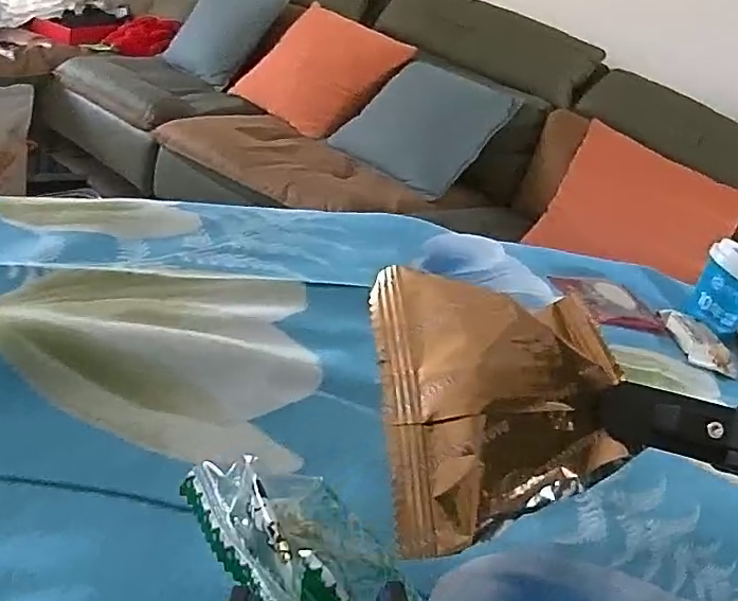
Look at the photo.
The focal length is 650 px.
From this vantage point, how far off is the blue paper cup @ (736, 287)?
Approximately 18.2 inches
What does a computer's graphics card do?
It processes and produces the images shown on the screen.
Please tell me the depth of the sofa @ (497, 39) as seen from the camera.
Approximately 68.4 inches
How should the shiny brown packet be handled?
Hold it gently but securely by an edge, so that it doesn't slip and whatever may be inside isn't crushed.
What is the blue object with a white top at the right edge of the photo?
It is a cup with a lid.
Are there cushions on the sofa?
Yes, there are several cushions on the sofa.
